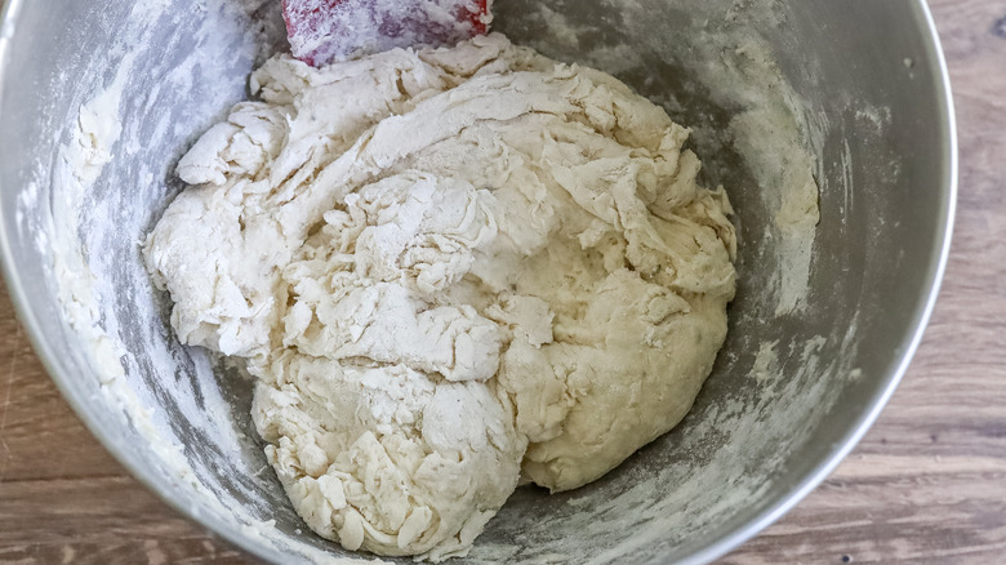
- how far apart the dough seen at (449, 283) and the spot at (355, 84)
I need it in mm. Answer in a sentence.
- I get 72 mm.
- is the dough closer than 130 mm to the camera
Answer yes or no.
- no
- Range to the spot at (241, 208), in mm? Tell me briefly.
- Depth: 302 mm.
